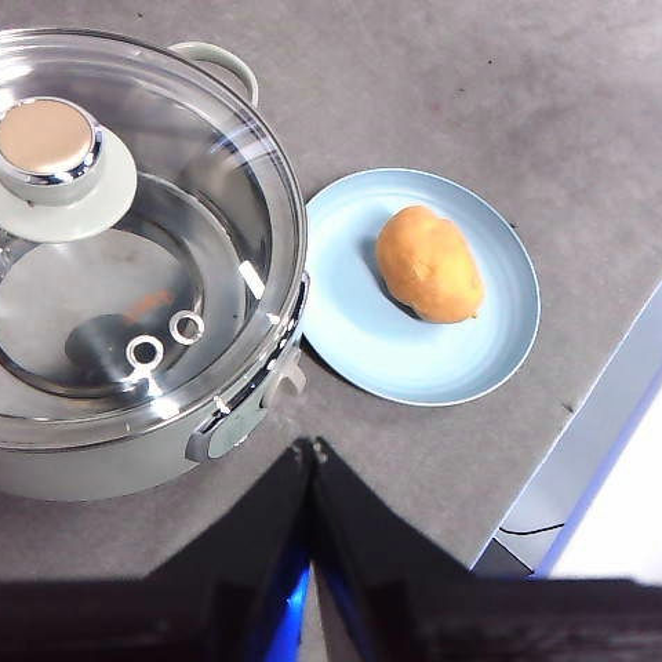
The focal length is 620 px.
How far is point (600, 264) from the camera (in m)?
0.541
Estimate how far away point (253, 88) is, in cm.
38.6
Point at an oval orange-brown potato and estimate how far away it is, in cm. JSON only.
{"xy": [424, 254], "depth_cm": 44.5}
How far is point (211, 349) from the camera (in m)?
0.334
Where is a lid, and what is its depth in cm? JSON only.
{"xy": [83, 221], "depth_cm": 28.5}
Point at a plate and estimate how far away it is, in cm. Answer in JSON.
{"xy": [404, 359], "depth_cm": 46.6}
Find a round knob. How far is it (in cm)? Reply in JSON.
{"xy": [46, 141], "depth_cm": 26.8}
